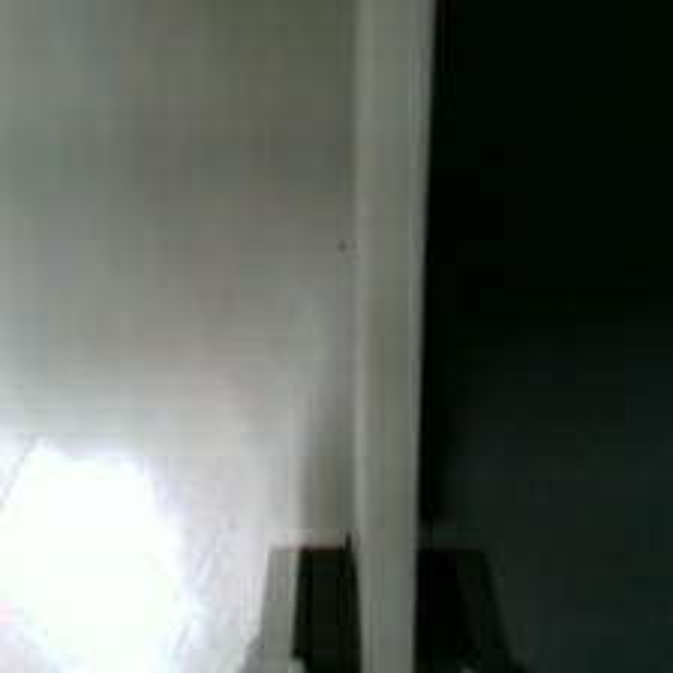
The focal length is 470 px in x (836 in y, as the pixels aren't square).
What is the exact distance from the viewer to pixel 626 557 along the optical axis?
0.316 ft

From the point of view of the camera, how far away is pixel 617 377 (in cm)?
8.9
